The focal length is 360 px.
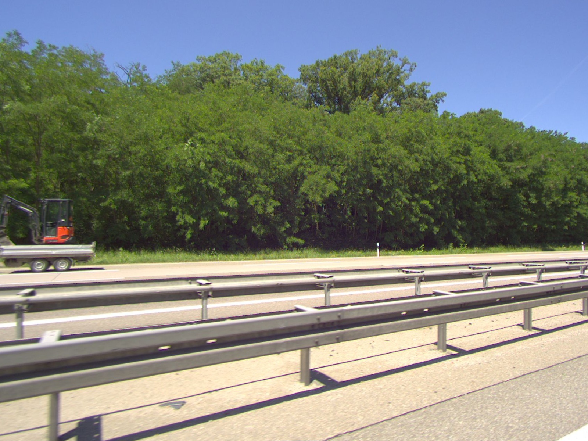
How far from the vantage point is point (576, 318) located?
584 centimetres

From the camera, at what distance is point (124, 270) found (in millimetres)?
14595

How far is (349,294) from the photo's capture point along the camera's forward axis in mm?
8218

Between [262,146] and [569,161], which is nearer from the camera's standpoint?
[262,146]

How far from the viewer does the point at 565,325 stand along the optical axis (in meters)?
5.47

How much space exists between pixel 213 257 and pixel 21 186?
40.9 ft

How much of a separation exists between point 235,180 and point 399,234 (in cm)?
1717

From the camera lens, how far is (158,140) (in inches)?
1029

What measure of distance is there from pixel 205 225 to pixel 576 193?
5109 centimetres

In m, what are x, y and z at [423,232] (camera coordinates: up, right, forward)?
(-1.19, 13.87, 38.43)

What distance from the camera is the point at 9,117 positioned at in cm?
2125

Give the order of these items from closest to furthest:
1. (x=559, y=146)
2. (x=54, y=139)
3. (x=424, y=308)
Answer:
1. (x=424, y=308)
2. (x=54, y=139)
3. (x=559, y=146)

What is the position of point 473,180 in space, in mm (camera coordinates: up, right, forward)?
(4242, 19854, 39471)

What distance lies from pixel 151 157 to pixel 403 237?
27.7 meters

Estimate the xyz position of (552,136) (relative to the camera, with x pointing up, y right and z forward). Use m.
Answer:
(10.98, 35.15, 48.27)

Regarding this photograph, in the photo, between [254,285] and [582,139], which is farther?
[582,139]

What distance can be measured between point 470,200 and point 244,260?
29342mm

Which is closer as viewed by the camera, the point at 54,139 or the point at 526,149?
the point at 54,139

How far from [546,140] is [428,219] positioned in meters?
23.4

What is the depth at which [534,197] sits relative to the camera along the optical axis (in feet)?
150

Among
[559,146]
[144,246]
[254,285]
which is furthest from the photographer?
[559,146]

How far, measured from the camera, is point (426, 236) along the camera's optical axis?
141 ft

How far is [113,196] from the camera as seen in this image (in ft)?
79.2
